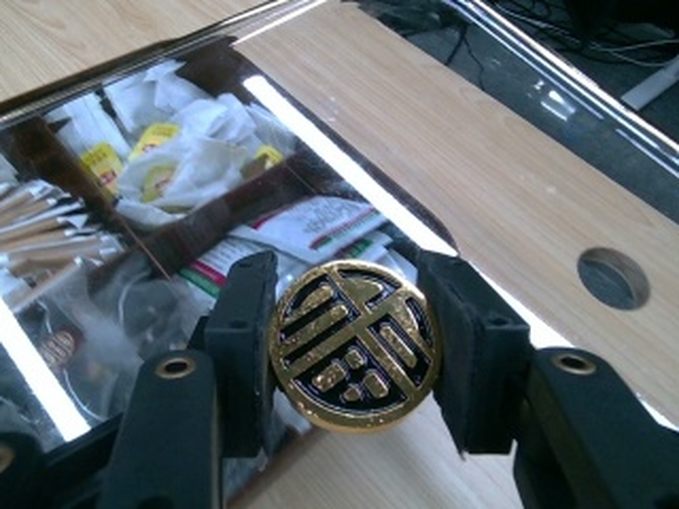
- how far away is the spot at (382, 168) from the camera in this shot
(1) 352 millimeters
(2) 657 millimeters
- 1
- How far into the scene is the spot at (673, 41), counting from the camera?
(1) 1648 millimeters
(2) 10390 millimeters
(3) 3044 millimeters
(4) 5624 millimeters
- 1
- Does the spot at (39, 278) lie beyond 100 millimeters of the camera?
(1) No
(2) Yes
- 2
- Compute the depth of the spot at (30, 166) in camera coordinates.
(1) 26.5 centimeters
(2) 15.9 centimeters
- 1
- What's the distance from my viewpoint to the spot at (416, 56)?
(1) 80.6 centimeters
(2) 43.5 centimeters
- 2
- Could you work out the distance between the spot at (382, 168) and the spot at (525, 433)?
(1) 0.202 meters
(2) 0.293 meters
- 2
